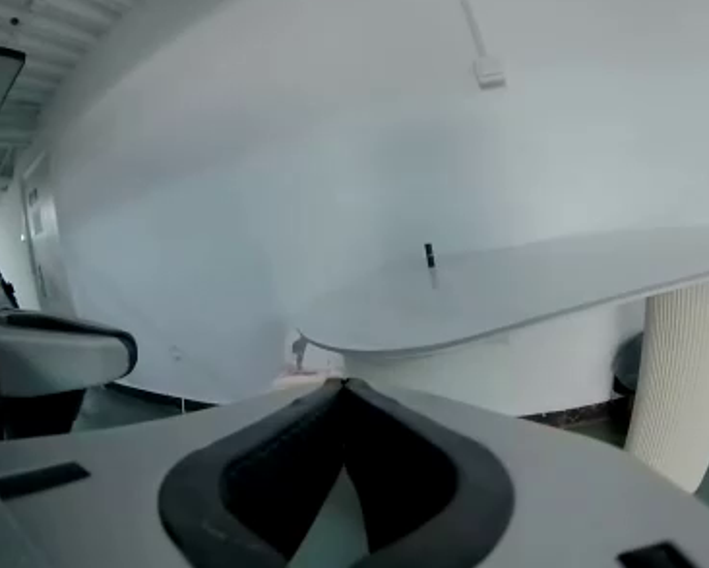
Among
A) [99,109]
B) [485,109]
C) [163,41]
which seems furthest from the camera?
[99,109]

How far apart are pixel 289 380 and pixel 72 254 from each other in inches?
77.60

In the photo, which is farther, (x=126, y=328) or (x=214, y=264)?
(x=126, y=328)

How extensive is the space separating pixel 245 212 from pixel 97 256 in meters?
1.279

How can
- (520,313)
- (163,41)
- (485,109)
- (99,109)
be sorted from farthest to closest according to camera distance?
(99,109) → (163,41) → (485,109) → (520,313)

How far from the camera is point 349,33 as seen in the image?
81.6 cm

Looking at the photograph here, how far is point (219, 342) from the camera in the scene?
134.1cm

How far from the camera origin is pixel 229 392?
142.3 centimetres

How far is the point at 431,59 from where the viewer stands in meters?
0.782

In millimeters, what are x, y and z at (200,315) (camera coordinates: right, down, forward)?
(-745, 169, 1333)

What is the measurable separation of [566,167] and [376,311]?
0.779 m

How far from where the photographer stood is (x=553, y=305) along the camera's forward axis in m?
0.428

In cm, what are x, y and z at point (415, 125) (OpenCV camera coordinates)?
(20.8, -51.8, 86.2)

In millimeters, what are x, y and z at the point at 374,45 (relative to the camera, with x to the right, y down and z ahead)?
(80, -823, 810)

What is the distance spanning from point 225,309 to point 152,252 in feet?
1.777

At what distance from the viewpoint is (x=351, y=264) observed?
1054mm

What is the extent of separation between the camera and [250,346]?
50.81 inches

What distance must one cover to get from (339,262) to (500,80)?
0.834 m

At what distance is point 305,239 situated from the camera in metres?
1.075

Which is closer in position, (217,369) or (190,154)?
(190,154)

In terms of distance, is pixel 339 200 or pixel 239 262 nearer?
pixel 339 200

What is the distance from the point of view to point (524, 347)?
988mm

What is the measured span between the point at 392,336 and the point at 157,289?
142.7 centimetres
